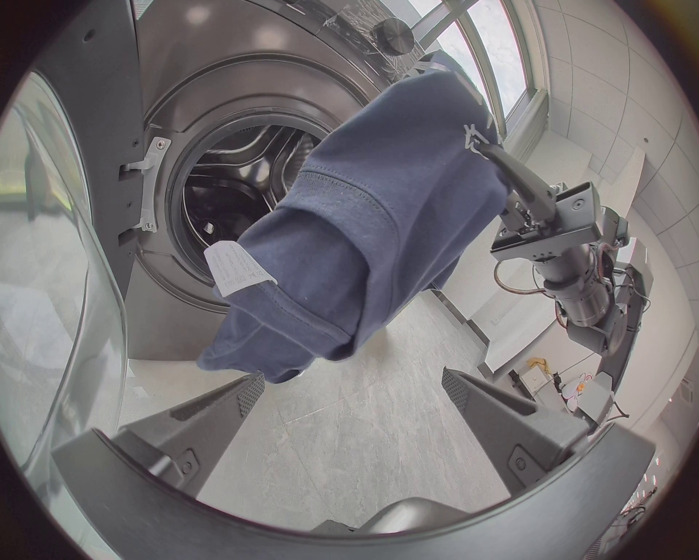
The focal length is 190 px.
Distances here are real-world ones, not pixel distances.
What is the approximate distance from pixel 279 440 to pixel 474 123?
672mm

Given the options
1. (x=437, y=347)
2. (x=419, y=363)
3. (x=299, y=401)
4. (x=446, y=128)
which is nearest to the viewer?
(x=446, y=128)

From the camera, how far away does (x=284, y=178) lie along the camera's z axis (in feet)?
1.615

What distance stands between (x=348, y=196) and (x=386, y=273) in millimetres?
47

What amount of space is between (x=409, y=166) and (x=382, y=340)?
1017mm

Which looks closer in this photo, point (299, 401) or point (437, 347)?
point (299, 401)

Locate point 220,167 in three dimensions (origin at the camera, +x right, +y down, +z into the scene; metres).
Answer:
(-0.335, -0.288, 0.385)

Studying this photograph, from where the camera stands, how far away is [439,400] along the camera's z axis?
2.836 ft

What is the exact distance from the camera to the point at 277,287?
100mm

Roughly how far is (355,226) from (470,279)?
250.8cm

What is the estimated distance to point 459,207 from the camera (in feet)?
0.323

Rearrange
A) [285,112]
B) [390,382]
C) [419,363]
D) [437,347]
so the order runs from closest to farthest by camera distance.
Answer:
[285,112], [390,382], [419,363], [437,347]

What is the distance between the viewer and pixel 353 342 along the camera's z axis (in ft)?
0.434

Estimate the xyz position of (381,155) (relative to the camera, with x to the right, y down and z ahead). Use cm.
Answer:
(1.7, -6.5, 8.8)

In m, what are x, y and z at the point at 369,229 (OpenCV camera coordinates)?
(0.009, -0.024, 0.089)

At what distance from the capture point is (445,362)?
1209mm

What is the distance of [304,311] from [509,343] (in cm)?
211.2

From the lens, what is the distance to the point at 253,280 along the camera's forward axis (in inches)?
3.73

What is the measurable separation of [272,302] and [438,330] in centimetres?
176.2

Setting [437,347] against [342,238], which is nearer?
[342,238]

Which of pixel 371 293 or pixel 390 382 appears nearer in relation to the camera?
pixel 371 293

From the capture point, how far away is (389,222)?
0.090 m

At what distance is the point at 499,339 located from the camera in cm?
176.5
